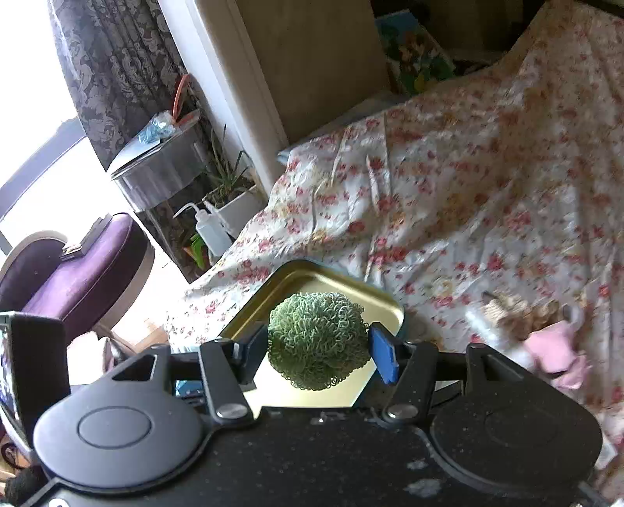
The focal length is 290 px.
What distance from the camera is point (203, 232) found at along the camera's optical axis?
2.309 feet

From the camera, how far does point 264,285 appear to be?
0.416 meters

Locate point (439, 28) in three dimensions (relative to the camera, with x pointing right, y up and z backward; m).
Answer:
(0.465, 0.888, -0.801)

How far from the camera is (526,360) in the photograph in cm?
22.1

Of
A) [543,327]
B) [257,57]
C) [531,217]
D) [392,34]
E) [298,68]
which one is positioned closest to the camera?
[543,327]

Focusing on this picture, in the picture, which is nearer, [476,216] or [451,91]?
[476,216]

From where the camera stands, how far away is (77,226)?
86.4 cm

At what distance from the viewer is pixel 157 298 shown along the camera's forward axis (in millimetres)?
1155

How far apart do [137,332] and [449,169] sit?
1.261 meters

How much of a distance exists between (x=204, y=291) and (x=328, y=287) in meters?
0.231

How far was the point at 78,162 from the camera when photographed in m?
0.842

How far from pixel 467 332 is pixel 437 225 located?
6.49 inches

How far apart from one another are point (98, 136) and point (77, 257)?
1.422ft

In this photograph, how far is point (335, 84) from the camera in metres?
0.564

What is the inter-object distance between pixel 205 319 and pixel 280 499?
45.7cm

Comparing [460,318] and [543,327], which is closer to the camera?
[543,327]

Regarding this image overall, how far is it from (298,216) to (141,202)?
570 millimetres

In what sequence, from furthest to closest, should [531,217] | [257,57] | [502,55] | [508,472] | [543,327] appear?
[502,55] → [257,57] → [531,217] → [543,327] → [508,472]

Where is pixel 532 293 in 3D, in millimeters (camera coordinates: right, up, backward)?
(273, -47, -301)

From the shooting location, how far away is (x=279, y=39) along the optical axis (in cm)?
44.5

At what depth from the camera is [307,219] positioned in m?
0.465

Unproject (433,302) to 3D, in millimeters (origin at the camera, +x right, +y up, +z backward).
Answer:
(147, -59, -353)
